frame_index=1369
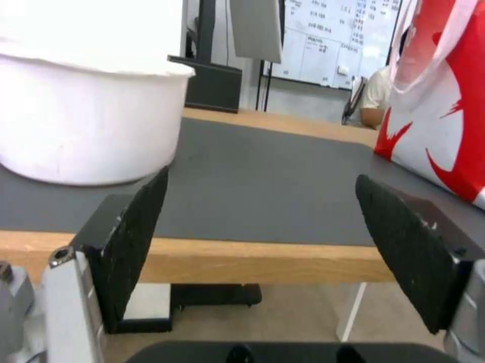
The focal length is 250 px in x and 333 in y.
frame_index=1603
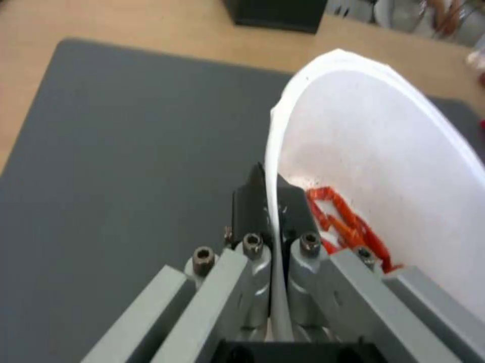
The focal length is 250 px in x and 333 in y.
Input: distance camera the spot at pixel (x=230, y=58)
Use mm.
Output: 443 mm
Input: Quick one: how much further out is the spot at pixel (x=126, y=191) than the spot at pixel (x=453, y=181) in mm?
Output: 57 mm
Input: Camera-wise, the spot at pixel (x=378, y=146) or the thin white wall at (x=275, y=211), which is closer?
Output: the thin white wall at (x=275, y=211)
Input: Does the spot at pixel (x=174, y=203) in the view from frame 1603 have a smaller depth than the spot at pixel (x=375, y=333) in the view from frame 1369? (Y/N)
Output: Y
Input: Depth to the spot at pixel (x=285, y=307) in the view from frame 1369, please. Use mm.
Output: 1287 mm
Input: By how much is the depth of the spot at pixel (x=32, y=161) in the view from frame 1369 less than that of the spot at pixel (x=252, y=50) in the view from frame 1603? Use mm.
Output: 256 mm
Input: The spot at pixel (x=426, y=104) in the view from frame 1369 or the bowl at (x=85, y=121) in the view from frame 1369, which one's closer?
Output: the bowl at (x=85, y=121) in the view from frame 1369
